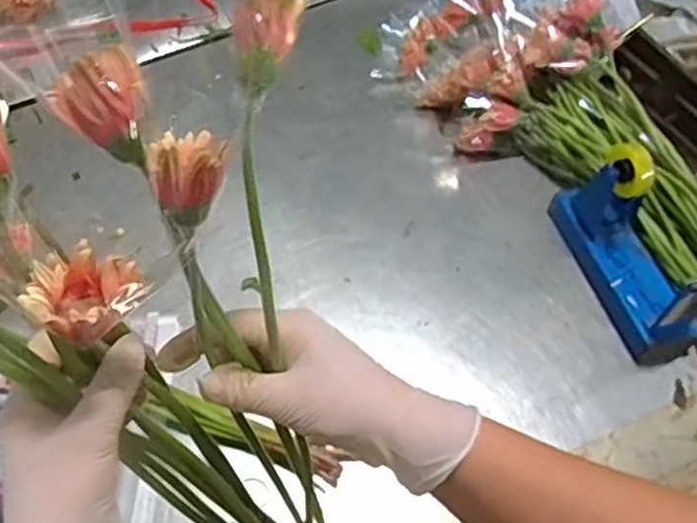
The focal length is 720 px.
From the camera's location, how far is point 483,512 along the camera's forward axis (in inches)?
16.08

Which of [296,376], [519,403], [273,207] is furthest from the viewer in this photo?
[273,207]

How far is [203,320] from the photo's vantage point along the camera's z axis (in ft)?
1.23

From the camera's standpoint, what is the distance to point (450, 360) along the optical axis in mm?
782

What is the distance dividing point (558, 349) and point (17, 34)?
84.5 cm

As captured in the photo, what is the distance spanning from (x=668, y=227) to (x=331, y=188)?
0.38 metres

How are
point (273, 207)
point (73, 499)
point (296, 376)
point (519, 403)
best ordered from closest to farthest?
point (73, 499) → point (296, 376) → point (519, 403) → point (273, 207)

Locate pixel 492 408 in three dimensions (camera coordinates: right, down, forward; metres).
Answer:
(0.143, 0.150, 0.766)

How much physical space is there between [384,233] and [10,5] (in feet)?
2.11

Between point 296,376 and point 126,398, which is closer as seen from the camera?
point 126,398

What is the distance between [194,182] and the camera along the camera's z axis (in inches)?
12.20

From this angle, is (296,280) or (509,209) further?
(509,209)

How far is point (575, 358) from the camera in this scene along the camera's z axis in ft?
2.62

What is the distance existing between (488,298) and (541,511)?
0.45m

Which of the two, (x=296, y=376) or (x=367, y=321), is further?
(x=367, y=321)

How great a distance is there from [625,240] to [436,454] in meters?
0.54

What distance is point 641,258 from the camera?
836 millimetres

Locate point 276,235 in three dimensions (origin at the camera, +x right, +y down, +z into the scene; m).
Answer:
(-0.085, -0.030, 0.835)

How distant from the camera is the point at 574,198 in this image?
891mm

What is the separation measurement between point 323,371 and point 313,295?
1.316 feet

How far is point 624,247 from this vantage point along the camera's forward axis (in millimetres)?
840

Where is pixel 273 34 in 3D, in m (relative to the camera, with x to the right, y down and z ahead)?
(-0.032, -0.096, 0.300)

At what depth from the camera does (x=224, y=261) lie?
0.80m
